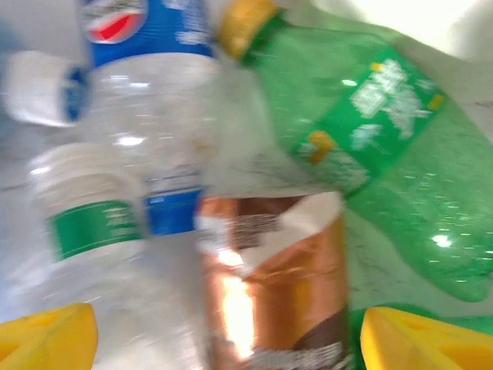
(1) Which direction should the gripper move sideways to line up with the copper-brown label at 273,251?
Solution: Right
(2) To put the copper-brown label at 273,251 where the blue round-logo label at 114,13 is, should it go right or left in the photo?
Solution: Left
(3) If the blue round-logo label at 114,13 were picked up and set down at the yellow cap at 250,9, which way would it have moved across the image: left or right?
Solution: Right
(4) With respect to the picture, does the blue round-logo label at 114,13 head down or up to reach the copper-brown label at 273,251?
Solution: Down
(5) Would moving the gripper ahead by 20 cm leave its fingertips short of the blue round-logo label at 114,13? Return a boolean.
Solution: False
